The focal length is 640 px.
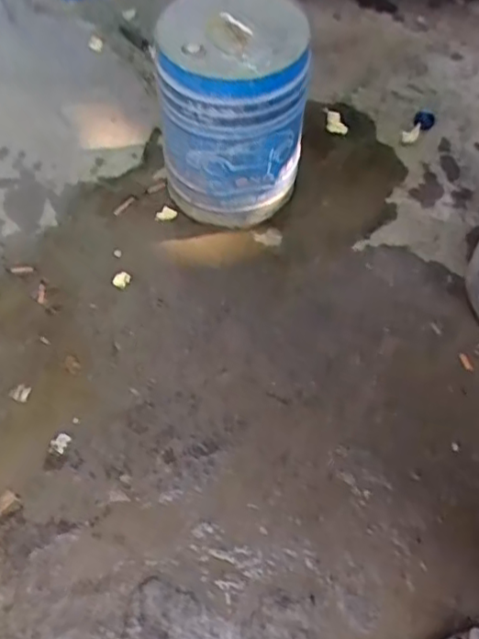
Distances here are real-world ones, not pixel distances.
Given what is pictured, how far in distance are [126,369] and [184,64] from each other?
510 mm

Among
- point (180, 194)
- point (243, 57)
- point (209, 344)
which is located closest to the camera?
point (243, 57)

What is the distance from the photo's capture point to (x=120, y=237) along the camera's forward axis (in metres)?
1.27

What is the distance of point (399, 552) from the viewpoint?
0.95 m

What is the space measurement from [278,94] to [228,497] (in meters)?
0.63

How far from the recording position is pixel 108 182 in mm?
1349

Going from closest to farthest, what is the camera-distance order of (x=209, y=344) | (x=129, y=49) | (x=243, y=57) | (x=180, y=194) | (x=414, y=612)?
(x=414, y=612) → (x=243, y=57) → (x=209, y=344) → (x=180, y=194) → (x=129, y=49)

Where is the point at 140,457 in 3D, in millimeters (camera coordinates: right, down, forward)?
(-161, 225, 1032)

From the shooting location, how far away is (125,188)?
1356 millimetres

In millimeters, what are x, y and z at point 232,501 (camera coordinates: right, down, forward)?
(-11, 290, 1005)

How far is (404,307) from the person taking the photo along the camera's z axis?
1.23m

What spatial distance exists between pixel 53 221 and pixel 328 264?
21.81 inches

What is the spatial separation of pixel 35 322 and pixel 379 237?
0.69 metres

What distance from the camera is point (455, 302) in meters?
1.22

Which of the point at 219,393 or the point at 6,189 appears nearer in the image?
the point at 219,393

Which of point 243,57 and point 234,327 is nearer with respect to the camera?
point 243,57

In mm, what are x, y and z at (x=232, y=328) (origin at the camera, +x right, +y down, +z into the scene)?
(-13, 16, 1160)

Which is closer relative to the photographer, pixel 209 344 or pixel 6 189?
pixel 209 344

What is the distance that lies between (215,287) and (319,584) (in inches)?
22.03

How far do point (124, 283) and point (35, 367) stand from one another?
22.7cm

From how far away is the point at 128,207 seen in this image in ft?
4.33

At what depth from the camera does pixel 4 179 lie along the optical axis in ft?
4.30

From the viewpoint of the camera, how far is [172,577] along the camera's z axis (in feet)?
3.06
